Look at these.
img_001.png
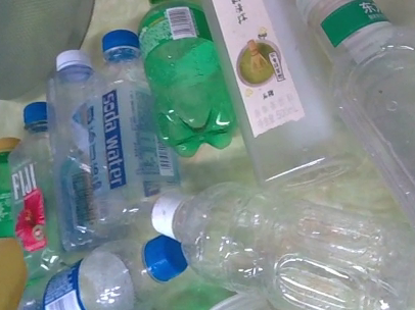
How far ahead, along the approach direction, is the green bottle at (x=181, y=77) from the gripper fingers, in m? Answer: 0.183
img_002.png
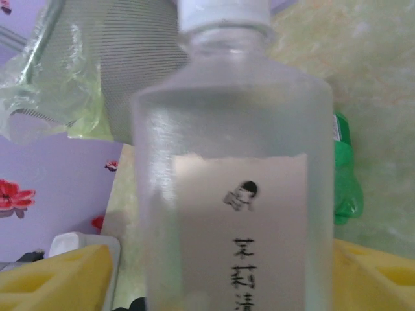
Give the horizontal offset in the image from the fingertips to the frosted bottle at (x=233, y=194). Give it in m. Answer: 0.004 right
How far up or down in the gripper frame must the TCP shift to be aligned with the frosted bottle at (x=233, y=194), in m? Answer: 0.037 up
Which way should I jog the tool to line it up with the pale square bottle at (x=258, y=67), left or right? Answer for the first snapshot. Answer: right
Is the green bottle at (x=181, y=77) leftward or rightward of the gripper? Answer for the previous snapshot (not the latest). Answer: left
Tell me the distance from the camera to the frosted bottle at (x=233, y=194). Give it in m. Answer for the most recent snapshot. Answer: 0.063
